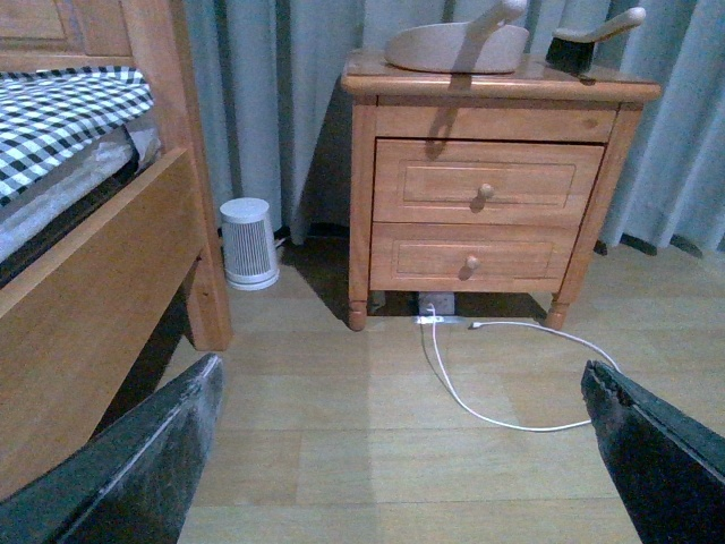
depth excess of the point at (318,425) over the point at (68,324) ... 370 mm
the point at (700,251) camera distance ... 1258 mm
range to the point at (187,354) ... 817 mm
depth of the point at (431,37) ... 680 mm
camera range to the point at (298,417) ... 764 mm
